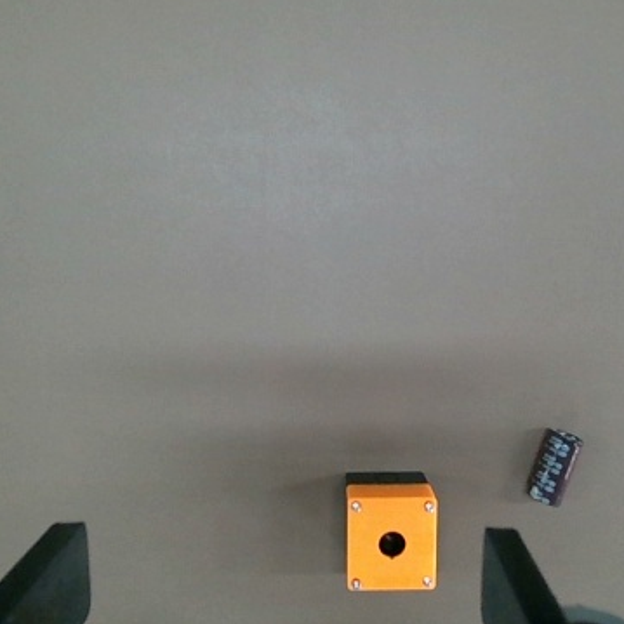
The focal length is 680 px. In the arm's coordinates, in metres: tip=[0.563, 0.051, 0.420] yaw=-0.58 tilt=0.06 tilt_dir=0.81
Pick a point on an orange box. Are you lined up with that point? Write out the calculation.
Orange box: at (391, 504)
Going straight down, the gripper lands at: (314, 341)
Error right in the picture ≈ 0.061 m
Error up in the picture ≈ -0.125 m
Picture right, in the arm's axes = (cos(yaw), sin(yaw)) = (cos(-0.58), sin(-0.58)) = (0.836, -0.548)
Picture up, in the arm's axes = (-sin(yaw), cos(yaw)) = (0.548, 0.836)
Move = error right · picture right + error up · picture up = 0.061 · (0.836, -0.548) + (-0.125) · (0.548, 0.836) = (-0.018, -0.138) m
Target = tip + move = (0.563, 0.051) + (-0.018, -0.138) = (0.545, -0.087) m
Length of the move = √((-0.018)² + (-0.138)²) = 0.139 m
Lined up (within 0.02 m)? 0.139 ≥ 0.02, so no
